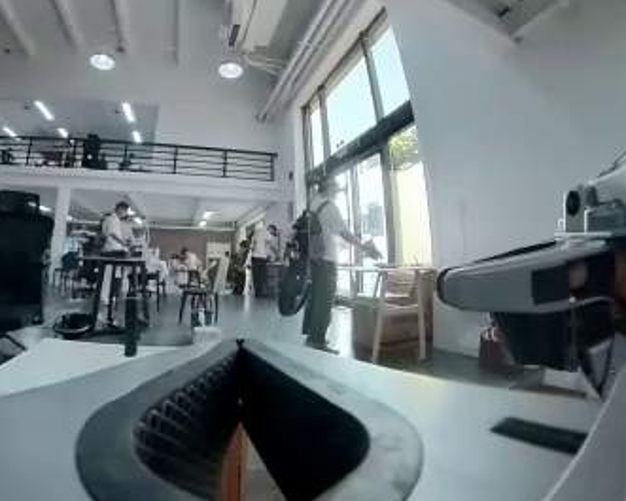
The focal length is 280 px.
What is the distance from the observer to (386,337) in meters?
2.423

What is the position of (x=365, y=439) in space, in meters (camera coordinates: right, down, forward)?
(0.014, 0.045, 0.066)

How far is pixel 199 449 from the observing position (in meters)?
0.084

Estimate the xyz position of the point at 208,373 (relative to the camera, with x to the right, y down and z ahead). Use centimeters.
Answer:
(-3.3, 4.3, 9.0)

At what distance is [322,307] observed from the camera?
2432 mm

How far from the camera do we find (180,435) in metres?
0.076

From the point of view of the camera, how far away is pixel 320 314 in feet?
7.971

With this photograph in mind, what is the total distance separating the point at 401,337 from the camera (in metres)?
2.487

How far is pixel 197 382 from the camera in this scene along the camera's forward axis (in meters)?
0.084

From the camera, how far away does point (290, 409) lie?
0.089 meters

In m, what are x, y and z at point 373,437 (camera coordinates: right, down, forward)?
(0.016, 0.044, 0.065)

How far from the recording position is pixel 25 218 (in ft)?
3.226
